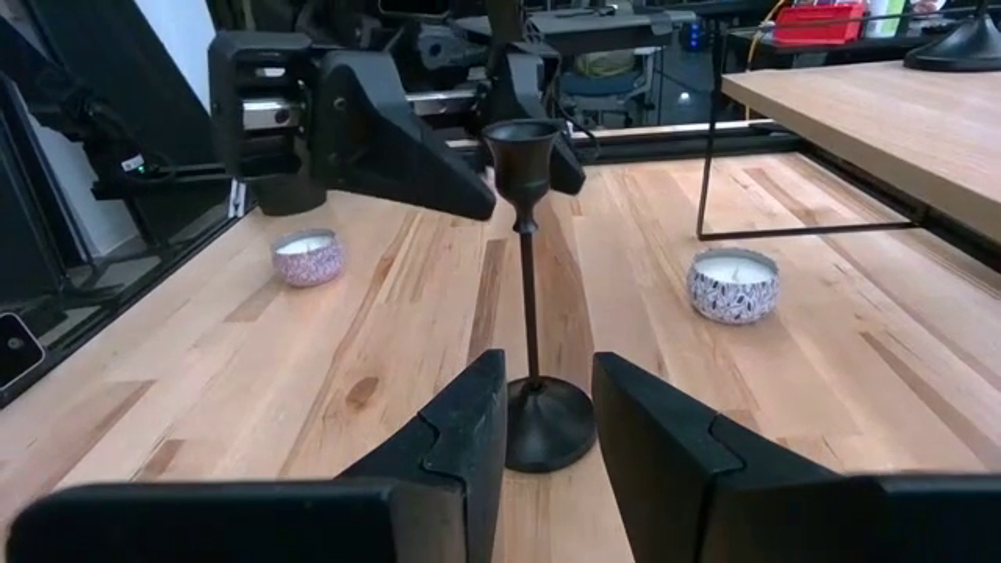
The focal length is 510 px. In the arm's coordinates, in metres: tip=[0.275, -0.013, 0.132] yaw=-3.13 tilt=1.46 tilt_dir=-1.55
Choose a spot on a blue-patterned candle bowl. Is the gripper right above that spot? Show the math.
Blue-patterned candle bowl: at (731, 272)
Spot straight below the gripper: below the picture
Gap right in the picture ~ 0.142 m
Gap up in the picture ~ 0.241 m
Picture right, in the arm's axes = (cos(yaw), sin(yaw)) = (cos(-3.13), sin(-3.13)) = (-1.000, -0.012)
Picture up, in the arm's axes = (-sin(yaw), cos(yaw)) = (0.012, -1.000)
Move = gap right * picture right + gap up * picture up = 0.142 * (-1.000, -0.012) + 0.241 * (0.012, -1.000) = (-0.139, -0.243) m
Goal = tip + move = (0.275, -0.013) + (-0.139, -0.243) = (0.136, -0.256) m
Length of the move = sqrt((-0.139)**2 + (-0.243)**2) = 0.280 m
Lined up (within 0.02 m)? 0.280 >= 0.02, so no
